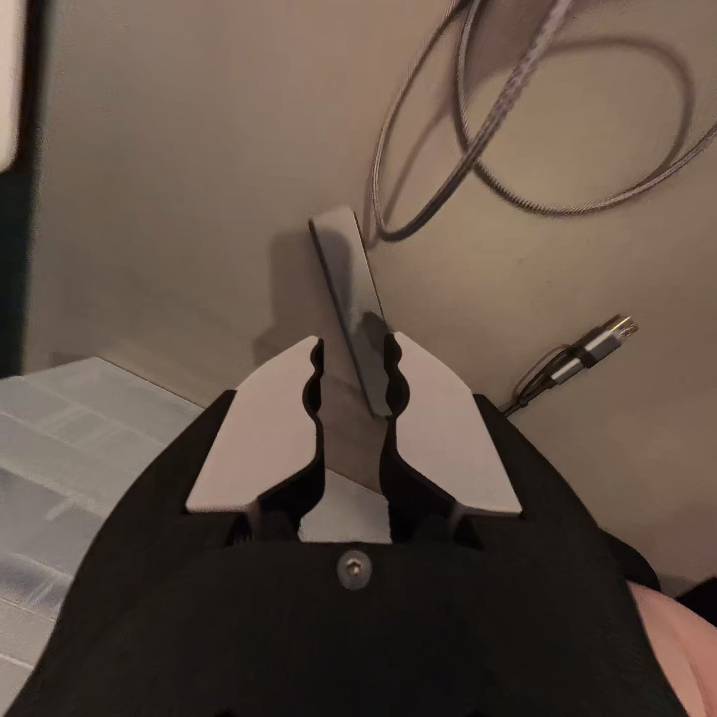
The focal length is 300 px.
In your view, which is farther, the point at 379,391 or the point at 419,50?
the point at 379,391

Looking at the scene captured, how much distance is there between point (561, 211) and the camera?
16.4cm

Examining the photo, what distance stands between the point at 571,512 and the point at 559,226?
16.5cm

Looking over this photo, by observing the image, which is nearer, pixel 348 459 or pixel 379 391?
pixel 379 391

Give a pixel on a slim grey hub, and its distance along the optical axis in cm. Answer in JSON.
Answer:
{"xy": [349, 295], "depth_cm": 19.1}

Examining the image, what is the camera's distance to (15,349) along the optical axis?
0.243m

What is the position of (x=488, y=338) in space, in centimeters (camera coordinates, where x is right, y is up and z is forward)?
(8.4, 1.3, 19.5)

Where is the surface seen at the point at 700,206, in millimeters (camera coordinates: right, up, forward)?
(178, 79, 157)

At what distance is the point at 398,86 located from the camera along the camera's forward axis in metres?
0.155

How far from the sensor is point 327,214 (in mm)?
175

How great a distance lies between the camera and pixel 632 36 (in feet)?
0.452

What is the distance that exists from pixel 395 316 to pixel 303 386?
0.117 metres

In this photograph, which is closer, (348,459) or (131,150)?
(131,150)

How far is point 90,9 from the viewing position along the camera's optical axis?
15.8 centimetres

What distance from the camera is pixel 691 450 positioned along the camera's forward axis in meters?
0.206

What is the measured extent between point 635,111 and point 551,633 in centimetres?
21.9

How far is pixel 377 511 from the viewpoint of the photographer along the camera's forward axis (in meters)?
0.235

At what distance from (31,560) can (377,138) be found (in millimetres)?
424

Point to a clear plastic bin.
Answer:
(77, 446)
